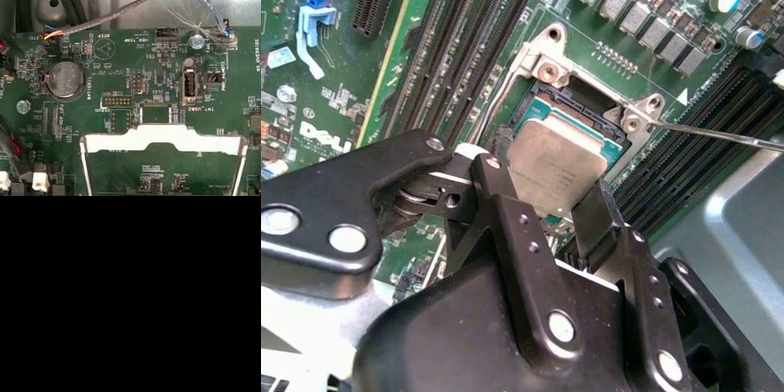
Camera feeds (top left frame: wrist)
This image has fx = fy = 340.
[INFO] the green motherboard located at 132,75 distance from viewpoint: 18.8 cm
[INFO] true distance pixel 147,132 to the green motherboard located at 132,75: 6.9 cm
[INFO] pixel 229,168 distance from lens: 17.4 cm
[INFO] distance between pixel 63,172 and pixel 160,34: 9.0 cm
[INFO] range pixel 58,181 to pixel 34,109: 4.2 cm
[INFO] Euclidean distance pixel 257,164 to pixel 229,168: 1.4 cm
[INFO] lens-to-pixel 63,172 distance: 17.8 cm
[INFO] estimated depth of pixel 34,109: 18.7 cm
